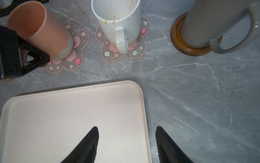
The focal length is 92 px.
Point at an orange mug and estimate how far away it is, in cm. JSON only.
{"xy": [42, 28], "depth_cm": 17.2}
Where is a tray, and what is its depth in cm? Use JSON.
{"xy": [70, 113], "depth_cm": 23.2}
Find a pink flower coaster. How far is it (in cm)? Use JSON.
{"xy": [76, 60], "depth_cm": 25.9}
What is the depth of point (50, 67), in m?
0.267
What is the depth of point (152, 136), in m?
0.197
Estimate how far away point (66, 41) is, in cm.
22.8
